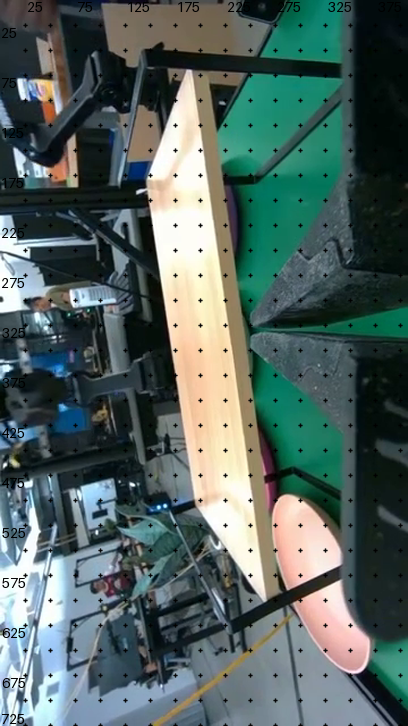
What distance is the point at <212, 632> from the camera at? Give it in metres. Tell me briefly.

The point at <212, 632> sits 3.34m from the camera.

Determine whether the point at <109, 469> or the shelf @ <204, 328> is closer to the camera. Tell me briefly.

Between the point at <109, 469> and the shelf @ <204, 328>, the lens is nearest to the shelf @ <204, 328>.

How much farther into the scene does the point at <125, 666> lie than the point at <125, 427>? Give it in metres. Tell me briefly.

Along the optical axis, the point at <125, 666> is offset behind the point at <125, 427> by 1.98m.

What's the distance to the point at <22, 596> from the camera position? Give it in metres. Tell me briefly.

Seen from the camera, the point at <22, 596> lies at a depth of 3.95m.

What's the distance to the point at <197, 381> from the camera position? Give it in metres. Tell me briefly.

The distance between the lens and the point at <197, 381> is 0.36m.

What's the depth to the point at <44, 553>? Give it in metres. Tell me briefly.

Along the camera's viewing axis, the point at <44, 553> is 4.05m out.

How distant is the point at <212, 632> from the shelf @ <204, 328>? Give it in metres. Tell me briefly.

From the shelf @ <204, 328> to the point at <212, 632> it is 3.94m.

